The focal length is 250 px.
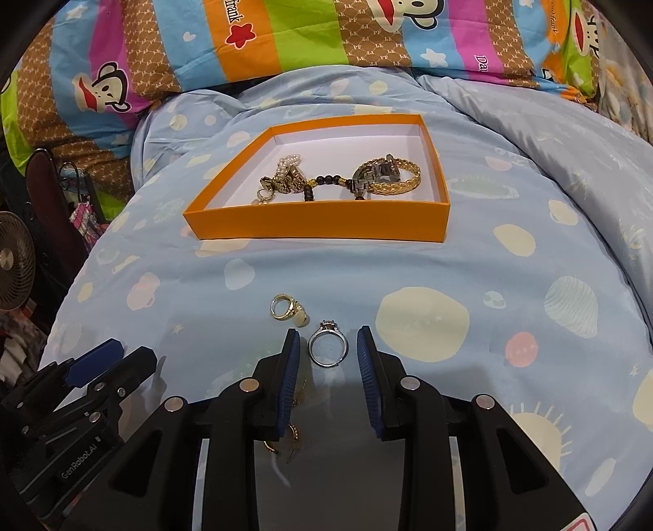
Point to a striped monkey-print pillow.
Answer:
(309, 36)

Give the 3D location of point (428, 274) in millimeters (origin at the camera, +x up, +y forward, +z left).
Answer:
(0, 136, -57)

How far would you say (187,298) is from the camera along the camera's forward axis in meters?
0.165

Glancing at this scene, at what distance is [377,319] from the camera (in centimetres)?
12.8

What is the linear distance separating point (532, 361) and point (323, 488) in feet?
0.383

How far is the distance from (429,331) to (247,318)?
10.3 cm

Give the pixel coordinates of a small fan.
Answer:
(14,261)

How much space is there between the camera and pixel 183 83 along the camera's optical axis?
41.3 cm

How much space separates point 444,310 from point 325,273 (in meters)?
0.071

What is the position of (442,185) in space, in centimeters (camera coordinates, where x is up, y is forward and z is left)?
(6.1, 15.3, -7.8)

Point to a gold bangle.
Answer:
(402, 179)

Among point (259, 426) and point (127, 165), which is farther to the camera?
point (127, 165)

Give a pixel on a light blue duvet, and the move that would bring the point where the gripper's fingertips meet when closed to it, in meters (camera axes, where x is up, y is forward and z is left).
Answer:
(469,261), offset (0.045, 0.006, -0.084)

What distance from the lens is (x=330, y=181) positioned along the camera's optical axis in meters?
0.222

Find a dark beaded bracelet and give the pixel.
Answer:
[326, 180]

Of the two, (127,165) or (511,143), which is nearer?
(511,143)

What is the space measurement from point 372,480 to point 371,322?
0.258 feet

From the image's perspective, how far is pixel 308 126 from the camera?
0.295m

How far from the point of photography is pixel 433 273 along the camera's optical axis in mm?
136

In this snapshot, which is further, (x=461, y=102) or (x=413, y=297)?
(x=461, y=102)

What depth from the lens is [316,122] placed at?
290 mm

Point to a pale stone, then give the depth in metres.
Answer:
[287, 310], 0.141 metres

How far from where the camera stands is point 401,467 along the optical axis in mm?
81
